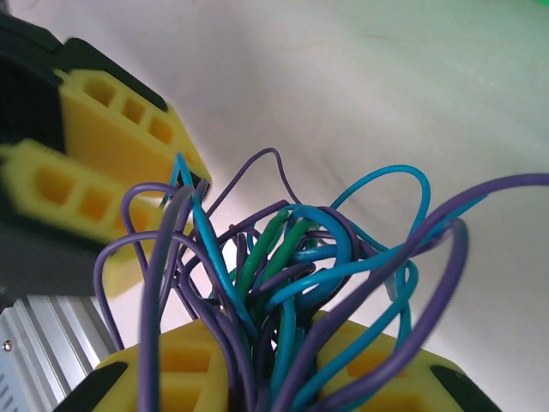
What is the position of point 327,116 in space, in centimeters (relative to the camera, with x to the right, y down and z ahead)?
(2.9, -4.8, 18.1)

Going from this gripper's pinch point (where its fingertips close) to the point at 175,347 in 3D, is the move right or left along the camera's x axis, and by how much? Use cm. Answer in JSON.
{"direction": "left", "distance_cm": 2.2}

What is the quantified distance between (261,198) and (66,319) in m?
0.19

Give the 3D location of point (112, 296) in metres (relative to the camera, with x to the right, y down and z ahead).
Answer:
(-0.053, 0.030, 0.112)

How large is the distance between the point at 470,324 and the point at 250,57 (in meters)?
0.18

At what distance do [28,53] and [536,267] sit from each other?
0.20 metres

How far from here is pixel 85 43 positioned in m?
0.12

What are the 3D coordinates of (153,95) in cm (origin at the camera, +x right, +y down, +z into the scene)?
(-4.8, -4.4, 13.4)

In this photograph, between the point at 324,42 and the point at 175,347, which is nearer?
the point at 175,347

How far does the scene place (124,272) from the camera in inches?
4.02

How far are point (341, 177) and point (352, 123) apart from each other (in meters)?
0.03

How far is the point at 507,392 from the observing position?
137 millimetres

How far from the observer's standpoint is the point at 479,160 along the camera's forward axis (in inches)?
5.85

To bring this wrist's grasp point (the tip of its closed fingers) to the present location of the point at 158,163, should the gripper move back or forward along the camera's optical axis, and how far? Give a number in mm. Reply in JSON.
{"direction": "forward", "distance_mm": 35}

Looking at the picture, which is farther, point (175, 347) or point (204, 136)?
point (204, 136)

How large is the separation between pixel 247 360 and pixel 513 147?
0.476 feet

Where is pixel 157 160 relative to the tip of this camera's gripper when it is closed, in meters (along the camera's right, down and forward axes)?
(-0.045, -0.051, 0.033)

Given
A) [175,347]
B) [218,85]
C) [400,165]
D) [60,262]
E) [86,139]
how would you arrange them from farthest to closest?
[218,85] > [400,165] > [86,139] > [60,262] > [175,347]

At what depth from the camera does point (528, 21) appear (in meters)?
0.14

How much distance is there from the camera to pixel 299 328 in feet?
0.23

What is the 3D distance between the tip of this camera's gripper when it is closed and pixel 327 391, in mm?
36

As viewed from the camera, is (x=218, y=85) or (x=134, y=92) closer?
(x=134, y=92)

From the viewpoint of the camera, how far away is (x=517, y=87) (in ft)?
0.47

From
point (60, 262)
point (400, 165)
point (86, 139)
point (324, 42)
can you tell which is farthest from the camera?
point (324, 42)

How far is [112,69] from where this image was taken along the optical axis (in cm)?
12.4

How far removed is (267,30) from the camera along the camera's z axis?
7.97 inches

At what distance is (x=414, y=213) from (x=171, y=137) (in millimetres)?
114
